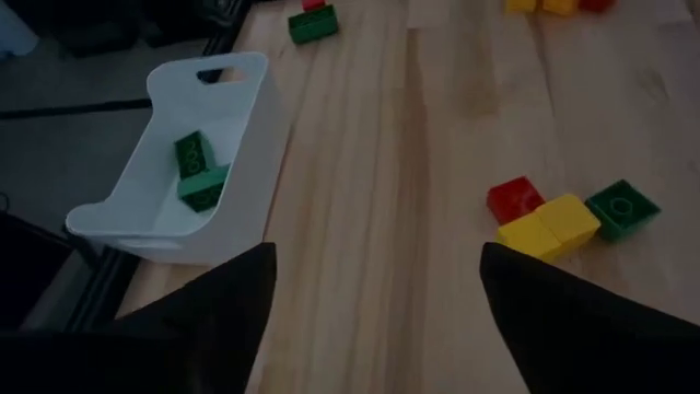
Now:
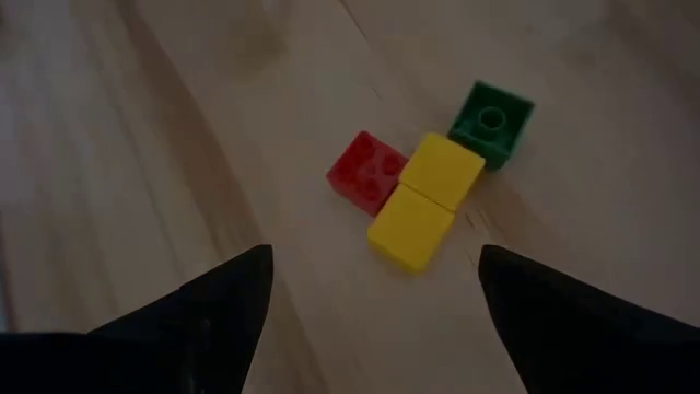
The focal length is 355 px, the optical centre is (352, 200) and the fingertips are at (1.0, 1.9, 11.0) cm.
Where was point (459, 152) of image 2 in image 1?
[583, 212]
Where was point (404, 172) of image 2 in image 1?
[539, 208]
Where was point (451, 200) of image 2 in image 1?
[563, 236]
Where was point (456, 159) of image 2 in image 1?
[579, 215]
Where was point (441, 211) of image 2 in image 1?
[554, 239]
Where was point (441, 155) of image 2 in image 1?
[569, 208]
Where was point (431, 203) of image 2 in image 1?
[550, 232]
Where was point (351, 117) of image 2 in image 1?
[521, 167]
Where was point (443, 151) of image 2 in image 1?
[571, 206]
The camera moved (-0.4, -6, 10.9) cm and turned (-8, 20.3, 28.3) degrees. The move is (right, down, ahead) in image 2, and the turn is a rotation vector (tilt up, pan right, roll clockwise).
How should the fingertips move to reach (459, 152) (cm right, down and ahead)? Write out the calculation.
In image 1: (583, 212)
Lens distortion: small
With the camera's turn undone = (583, 212) rotated by (8, -20.3, -28.3) degrees = (410, 95)
Parallax in y = 95 - 152 = -57 px
Pixels from centre = 95 - 200 = -105 px
Depth = (focal length * move down - pixels from centre * move ahead) / parallax = (355 * (-6) - (-105) * 10.9) / (-57) = (-2130 - (-1144.5)) / (-57) = -985.5 / (-57) = 17.3 cm
Right of the camera = (x - centre x) * depth / focal length = (459 - 352) * 17.3 / 355 = 5.2 cm
Down from the camera = (y - centre y) * depth / focal length = (152 - 200) * 17.3 / 355 = -2.3 cm
Offset = (right, down, depth) - fingertips = (5.2, -2.3, 17.3) - (1.0, 1.9, 11.0) = (4.2, -4.2, 6.3) cm
Between the fingers? no
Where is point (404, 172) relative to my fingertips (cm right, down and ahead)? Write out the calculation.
In image 1: (539, 208)
Lens distortion: small
With the camera's turn undone = (539, 208) rotated by (8, -20.3, -28.3) degrees = (377, 108)
Parallax in y = 108 - 172 = -64 px
Pixels from centre = 108 - 200 = -92 px
Depth = (focal length * move down - pixels from centre * move ahead) / parallax = (355 * (-6) - (-92) * 10.9) / (-64) = (-2130 - (-1002.8)) / (-64) = -1127.2 / (-64) = 17.6 cm
Right of the camera = (x - centre x) * depth / focal length = (404 - 352) * 17.6 / 355 = 2.6 cm
Down from the camera = (y - centre y) * depth / focal length = (172 - 200) * 17.6 / 355 = -1.4 cm
Offset = (right, down, depth) - fingertips = (2.6, -1.4, 17.6) - (1.0, 1.9, 11.0) = (1.6, -3.3, 6.6) cm
Between the fingers? no
